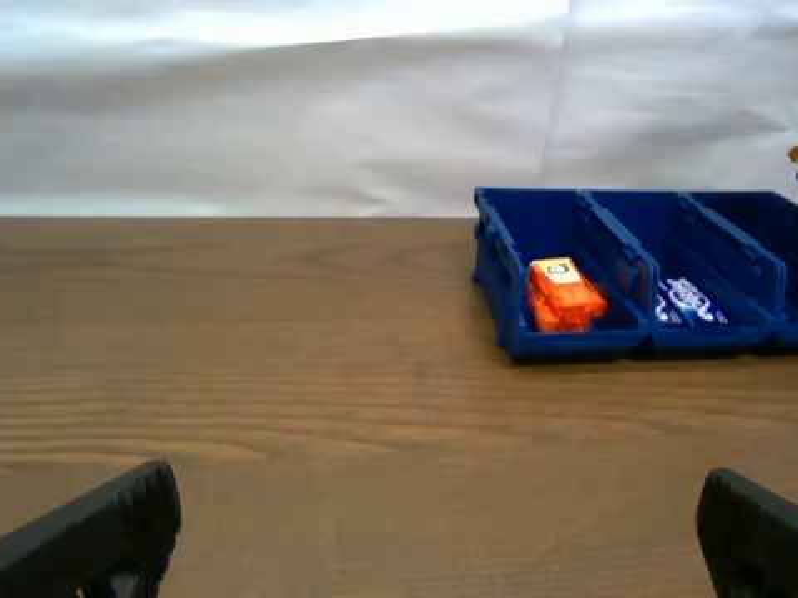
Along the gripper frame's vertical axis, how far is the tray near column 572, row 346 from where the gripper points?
0.124 m down
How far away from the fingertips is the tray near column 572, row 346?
~0.301 m
